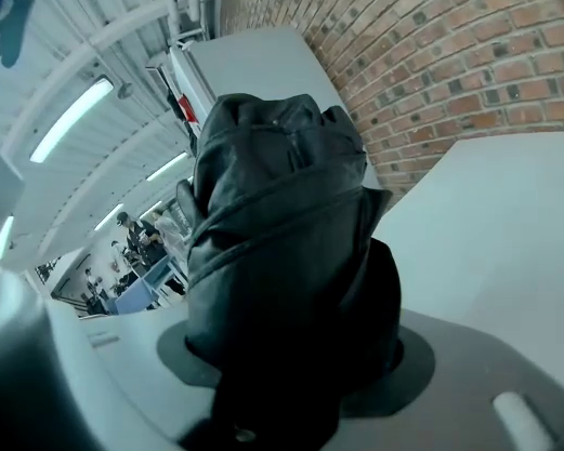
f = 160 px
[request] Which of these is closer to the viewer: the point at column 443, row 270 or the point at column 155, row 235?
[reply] the point at column 443, row 270
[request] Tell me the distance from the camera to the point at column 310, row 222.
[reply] about 8 cm
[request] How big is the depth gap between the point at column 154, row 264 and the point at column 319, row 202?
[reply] about 201 cm
